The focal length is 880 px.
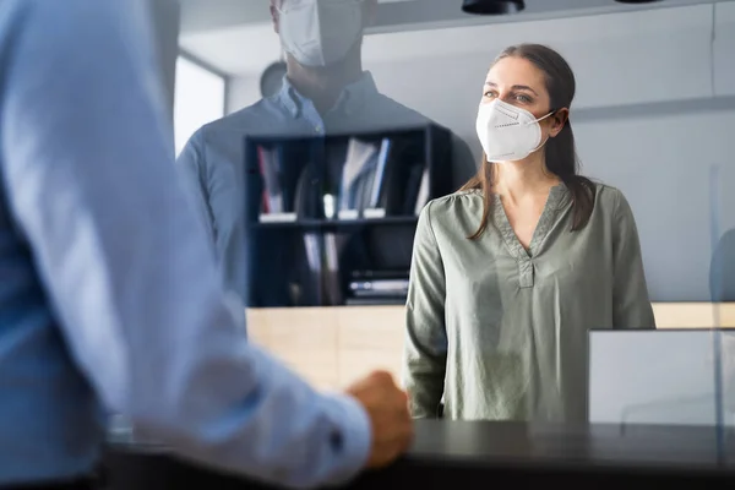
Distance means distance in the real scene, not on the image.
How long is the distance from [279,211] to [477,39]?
55 cm

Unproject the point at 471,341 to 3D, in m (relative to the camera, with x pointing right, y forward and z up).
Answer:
(0.19, 1.63, -0.18)

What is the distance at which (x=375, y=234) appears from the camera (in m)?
1.79

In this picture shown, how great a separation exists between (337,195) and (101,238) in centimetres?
128

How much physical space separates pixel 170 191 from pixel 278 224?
1.30 meters

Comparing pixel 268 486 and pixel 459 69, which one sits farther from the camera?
pixel 459 69

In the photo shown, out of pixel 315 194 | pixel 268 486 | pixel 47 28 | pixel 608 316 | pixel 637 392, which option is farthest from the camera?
pixel 315 194

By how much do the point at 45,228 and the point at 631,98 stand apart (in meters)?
1.28

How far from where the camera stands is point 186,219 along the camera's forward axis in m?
0.60

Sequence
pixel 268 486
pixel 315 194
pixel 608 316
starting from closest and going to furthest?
pixel 268 486
pixel 608 316
pixel 315 194

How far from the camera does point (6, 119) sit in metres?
0.58

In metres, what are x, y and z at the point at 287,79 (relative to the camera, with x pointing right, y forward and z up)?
(-0.17, 1.92, 0.36)

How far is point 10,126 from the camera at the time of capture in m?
0.57

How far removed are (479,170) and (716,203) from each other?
0.43 metres

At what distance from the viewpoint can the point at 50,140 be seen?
0.56 m

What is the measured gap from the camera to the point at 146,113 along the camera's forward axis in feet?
1.95

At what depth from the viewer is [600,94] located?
1629mm

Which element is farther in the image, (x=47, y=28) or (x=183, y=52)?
(x=183, y=52)

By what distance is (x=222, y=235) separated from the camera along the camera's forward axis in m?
1.91

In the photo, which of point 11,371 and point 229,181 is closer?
point 11,371

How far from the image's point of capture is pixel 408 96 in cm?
177

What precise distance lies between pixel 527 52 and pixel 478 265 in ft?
1.36

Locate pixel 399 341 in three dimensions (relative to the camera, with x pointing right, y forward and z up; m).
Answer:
(0.06, 1.71, -0.19)
